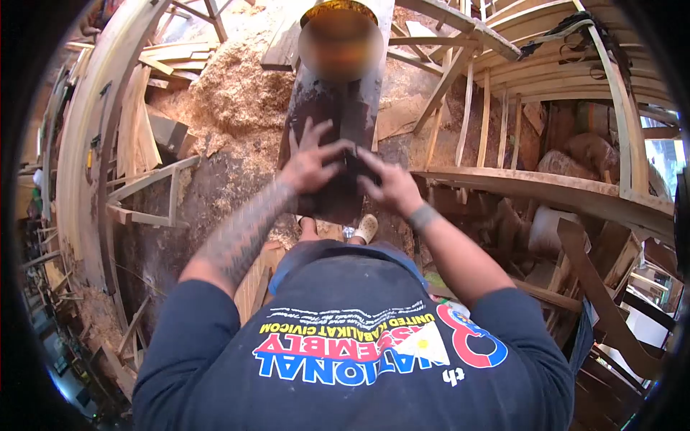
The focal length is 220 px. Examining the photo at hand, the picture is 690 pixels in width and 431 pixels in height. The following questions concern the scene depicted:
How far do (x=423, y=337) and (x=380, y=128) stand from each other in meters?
1.475

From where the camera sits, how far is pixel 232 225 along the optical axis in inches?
13.73

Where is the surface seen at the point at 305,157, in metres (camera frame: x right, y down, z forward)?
(-0.101, -0.135, 0.443)

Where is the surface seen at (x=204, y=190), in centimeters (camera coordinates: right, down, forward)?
(-115.7, -24.6, 142.2)

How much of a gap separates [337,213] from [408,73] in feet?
5.041

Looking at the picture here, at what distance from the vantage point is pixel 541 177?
0.565m

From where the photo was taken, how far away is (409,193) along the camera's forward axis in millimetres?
457

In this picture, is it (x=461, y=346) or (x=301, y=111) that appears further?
(x=301, y=111)

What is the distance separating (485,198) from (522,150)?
1158 mm

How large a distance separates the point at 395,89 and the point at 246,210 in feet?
5.023

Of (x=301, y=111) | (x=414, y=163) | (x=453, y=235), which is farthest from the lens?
(x=414, y=163)

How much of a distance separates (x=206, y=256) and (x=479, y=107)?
2.200m

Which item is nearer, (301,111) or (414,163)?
(301,111)

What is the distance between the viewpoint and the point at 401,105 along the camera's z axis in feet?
4.780

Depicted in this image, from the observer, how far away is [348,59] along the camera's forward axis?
1.607ft

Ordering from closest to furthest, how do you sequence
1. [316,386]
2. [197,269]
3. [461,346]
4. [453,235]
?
[316,386] < [461,346] < [197,269] < [453,235]

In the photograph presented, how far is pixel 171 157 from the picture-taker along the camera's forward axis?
44.66 inches

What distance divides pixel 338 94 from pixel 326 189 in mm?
252

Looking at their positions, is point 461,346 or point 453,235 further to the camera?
point 453,235

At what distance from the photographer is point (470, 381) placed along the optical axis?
13.5cm

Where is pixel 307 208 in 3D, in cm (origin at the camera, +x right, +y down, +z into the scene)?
(-11.3, -3.2, 53.3)

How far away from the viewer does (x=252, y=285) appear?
0.923 m

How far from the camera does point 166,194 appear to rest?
1.338 meters
